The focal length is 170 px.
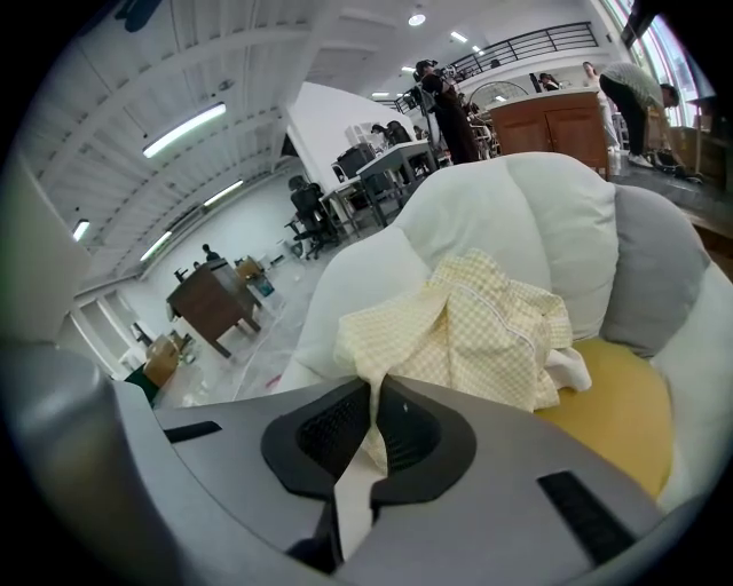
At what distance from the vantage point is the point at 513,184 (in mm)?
216

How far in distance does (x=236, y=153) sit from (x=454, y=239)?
478.2 cm

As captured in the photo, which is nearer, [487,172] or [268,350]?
[487,172]

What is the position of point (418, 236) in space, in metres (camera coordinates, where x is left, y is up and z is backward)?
(-0.068, 0.086, -0.255)

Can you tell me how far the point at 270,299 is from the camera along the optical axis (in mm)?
1941

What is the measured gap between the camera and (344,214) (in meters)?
2.81

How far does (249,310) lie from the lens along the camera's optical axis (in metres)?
1.34

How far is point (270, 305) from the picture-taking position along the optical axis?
5.760 ft

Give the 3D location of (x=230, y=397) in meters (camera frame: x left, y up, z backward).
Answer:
(0.878, -0.646, -0.772)

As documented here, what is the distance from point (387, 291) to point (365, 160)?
289.5 centimetres

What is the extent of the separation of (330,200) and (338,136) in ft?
5.02

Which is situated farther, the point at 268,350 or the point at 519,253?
the point at 268,350

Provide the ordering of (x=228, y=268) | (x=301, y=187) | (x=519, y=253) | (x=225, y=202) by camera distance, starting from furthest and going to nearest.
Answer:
(x=225, y=202) > (x=301, y=187) > (x=228, y=268) > (x=519, y=253)

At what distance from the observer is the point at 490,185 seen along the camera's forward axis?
223 millimetres

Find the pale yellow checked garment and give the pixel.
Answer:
(493, 326)

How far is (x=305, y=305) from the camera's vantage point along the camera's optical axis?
1331mm

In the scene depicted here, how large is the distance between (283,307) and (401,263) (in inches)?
61.85

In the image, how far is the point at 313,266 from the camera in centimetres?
223.1
